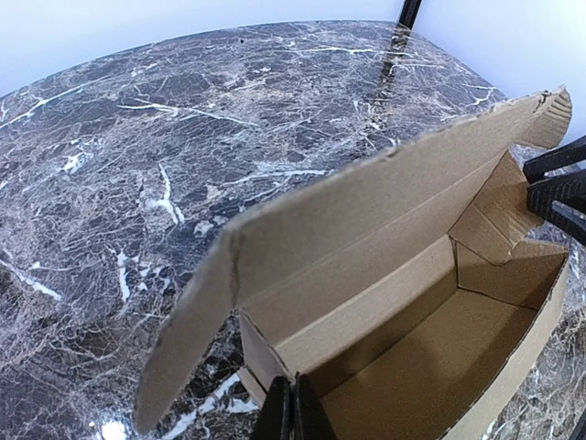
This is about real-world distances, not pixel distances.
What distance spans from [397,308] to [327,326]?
0.052m

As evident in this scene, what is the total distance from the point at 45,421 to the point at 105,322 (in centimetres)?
8.5

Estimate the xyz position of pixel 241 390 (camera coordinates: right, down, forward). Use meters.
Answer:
(-0.027, 0.102, 0.169)

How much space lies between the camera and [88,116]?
29.8 centimetres

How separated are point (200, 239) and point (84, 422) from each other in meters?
0.155

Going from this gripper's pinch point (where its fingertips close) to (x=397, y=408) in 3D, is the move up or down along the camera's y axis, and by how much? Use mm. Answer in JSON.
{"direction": "down", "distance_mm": 49}

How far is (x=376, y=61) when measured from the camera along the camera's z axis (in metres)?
0.447

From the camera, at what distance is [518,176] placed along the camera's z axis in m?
0.146

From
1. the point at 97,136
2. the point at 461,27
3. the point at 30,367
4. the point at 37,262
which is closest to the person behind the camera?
the point at 30,367

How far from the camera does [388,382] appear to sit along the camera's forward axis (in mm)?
163

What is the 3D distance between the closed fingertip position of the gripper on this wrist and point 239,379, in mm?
96

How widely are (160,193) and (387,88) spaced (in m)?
0.330

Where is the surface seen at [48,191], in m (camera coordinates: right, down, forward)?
(-0.222, -0.028, 0.235)

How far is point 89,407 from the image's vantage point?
0.146m

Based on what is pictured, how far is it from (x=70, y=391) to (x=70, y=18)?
491 millimetres

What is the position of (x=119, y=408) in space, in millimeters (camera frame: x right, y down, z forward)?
(-102, 115, 151)

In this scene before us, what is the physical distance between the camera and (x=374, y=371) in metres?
0.172

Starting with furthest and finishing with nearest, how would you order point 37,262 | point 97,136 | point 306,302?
1. point 97,136
2. point 37,262
3. point 306,302

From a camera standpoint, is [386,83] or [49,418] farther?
[386,83]

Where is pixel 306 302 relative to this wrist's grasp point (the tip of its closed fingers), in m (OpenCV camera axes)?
(0.006, -0.020, 0.037)

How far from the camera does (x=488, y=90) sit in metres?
0.474

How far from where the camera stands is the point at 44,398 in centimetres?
14.1

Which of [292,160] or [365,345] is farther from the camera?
[292,160]

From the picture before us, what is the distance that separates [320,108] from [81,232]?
0.904 feet

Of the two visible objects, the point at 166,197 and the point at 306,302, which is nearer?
the point at 306,302

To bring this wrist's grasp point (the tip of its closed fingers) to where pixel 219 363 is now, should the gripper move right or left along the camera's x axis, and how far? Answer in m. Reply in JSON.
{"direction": "left", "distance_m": 0.043}

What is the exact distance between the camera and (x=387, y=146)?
0.318 m
